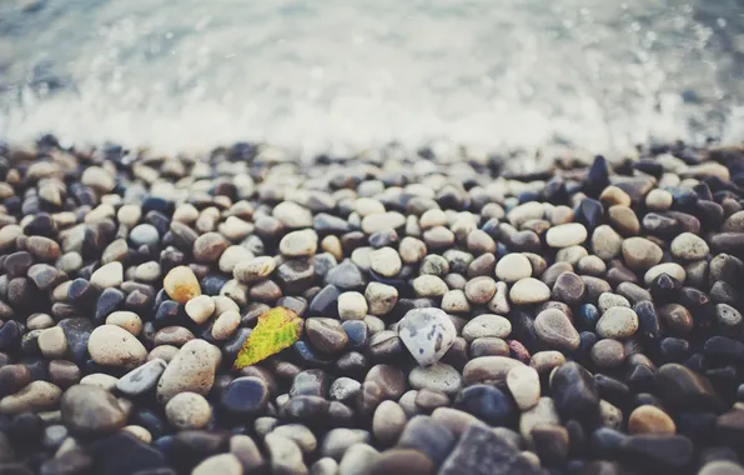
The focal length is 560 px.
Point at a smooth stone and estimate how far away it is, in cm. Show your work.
Location: (91, 410)
Edges: (61, 401), (125, 420)
Size in the image = √((125 - 61)² + (420 - 401)²) = 67 px
Actual size ≈ 4.0 cm
Distance from the camera = focal length × actual size / size in the image = 560 × 4.0 / 67 = 33.4 cm
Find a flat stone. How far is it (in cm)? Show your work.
Location: (427, 334)
Edges: (408, 311), (442, 355)
Size in the image = √((442 - 408)² + (355 - 311)²) = 56 px
Actual size ≈ 3.7 cm
Distance from the camera = focal length × actual size / size in the image = 560 × 3.7 / 56 = 37.0 cm
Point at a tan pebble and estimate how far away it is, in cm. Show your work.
Location: (651, 421)
Edges: (628, 419), (675, 426)
Size in the image = √((675 - 628)² + (426 - 419)²) = 48 px
Actual size ≈ 2.9 cm
Distance from the camera = focal length × actual size / size in the image = 560 × 2.9 / 48 = 33.8 cm
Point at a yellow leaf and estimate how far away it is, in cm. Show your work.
Location: (270, 336)
Edges: (232, 368), (296, 314)
Size in the image = √((296 - 232)² + (368 - 314)²) = 84 px
Actual size ≈ 6.0 cm
Distance from the camera = focal length × actual size / size in the image = 560 × 6.0 / 84 = 40.0 cm
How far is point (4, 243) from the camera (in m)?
0.483
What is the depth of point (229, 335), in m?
0.402
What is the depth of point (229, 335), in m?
0.402
